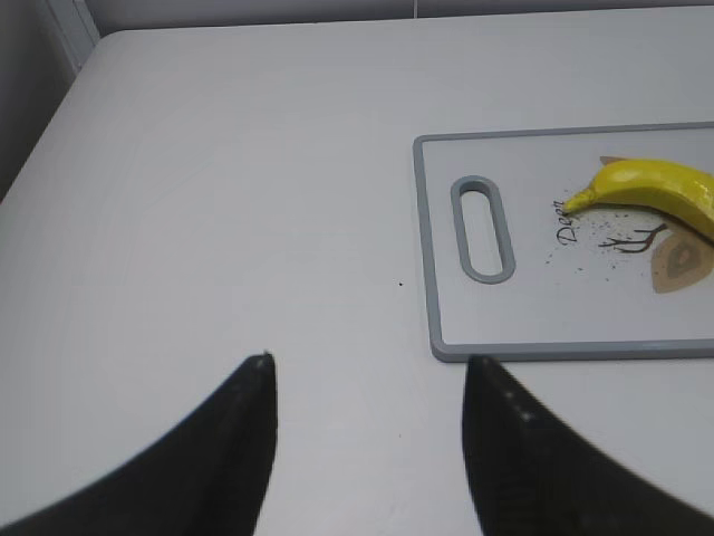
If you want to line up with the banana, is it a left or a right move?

Right.

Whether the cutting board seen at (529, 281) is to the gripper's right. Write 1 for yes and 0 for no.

1

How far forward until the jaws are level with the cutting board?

26.4 cm.

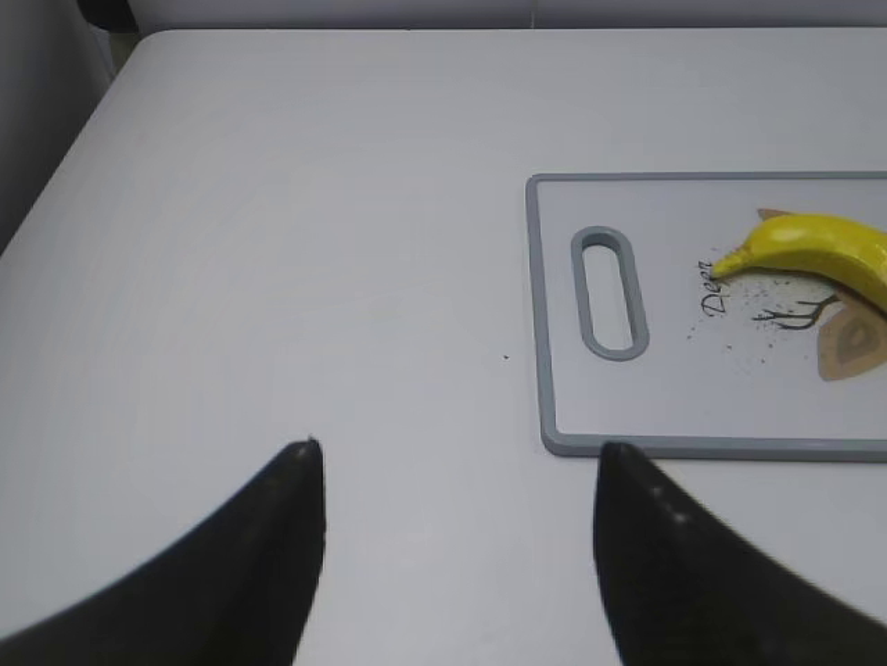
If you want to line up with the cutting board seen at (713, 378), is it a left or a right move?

Right.

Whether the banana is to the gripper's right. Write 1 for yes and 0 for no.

1

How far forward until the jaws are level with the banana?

30.1 cm.

